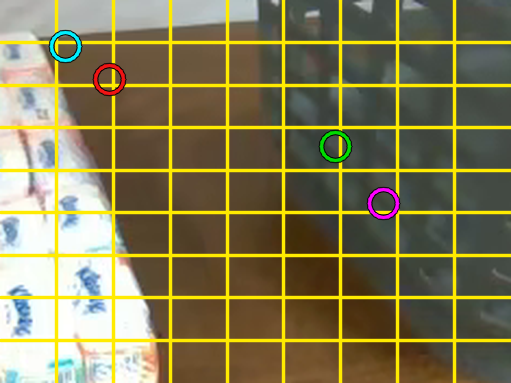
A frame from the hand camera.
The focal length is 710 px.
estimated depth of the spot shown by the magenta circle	0.31 metres
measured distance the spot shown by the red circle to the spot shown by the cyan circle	0.07 metres
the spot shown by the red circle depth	0.54 metres
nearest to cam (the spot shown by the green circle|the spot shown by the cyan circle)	the spot shown by the green circle
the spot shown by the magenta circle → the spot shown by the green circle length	0.04 metres
